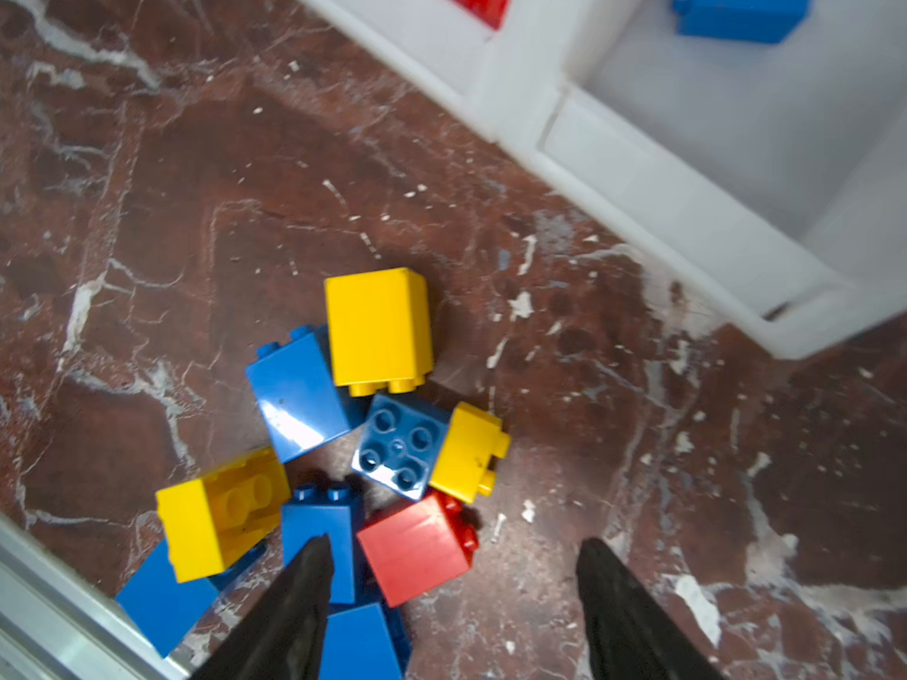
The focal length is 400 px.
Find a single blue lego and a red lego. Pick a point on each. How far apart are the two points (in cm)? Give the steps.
Single blue lego: pixel (744, 2), depth ≈ 13.9 cm
Red lego: pixel (417, 544), depth ≈ 16.3 cm
Offset across the image ≈ 22.1 cm
Depth offset = 16.3 - 13.9 = 2.4 cm
Straight-line distance = sqrt(offset across the image^2 + depth offset^2) = sqrt(22.1^2 + 2.4^2) = 22.2 cm
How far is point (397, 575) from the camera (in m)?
0.164
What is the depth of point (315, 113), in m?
0.185
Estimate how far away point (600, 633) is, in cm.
8.2
